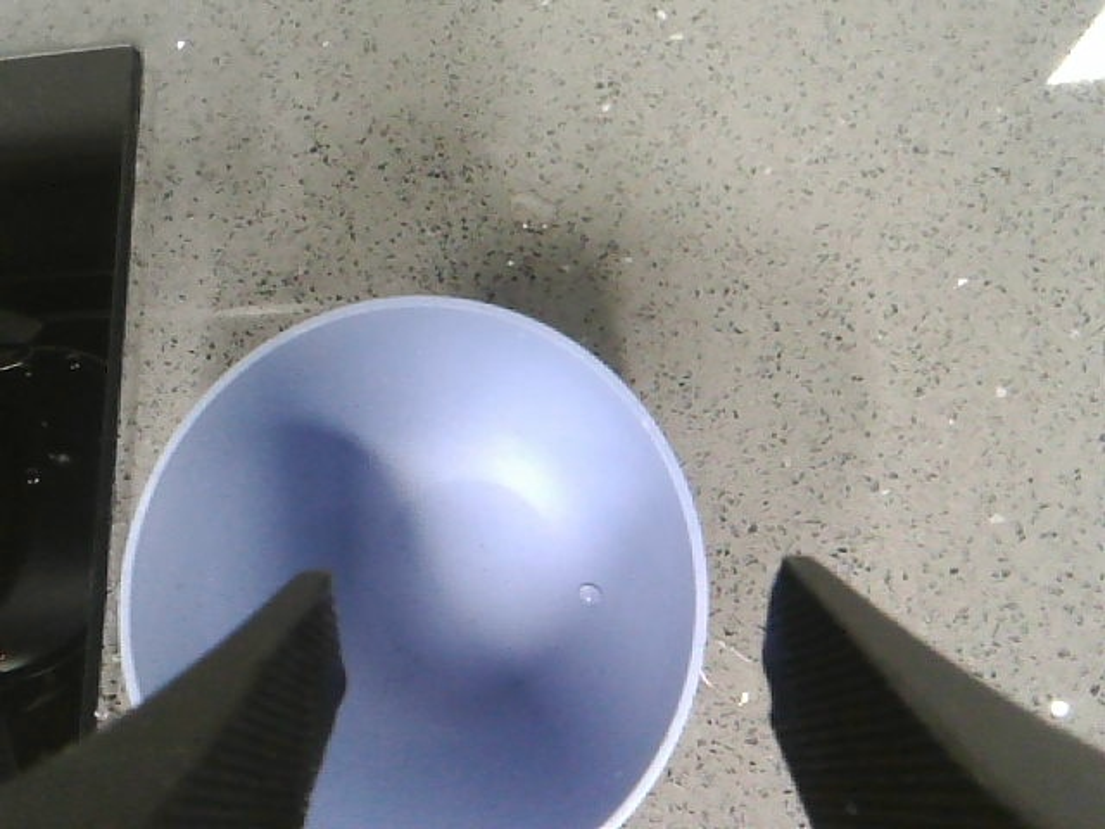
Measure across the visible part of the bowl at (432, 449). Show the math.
Actual size ≈ 14.7 cm
Opposite edges: (125, 563), (705, 563)
Apparent size = 705 − 125 = 580 px
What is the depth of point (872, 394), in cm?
27.5
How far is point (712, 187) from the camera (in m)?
0.297
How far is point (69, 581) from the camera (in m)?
0.293
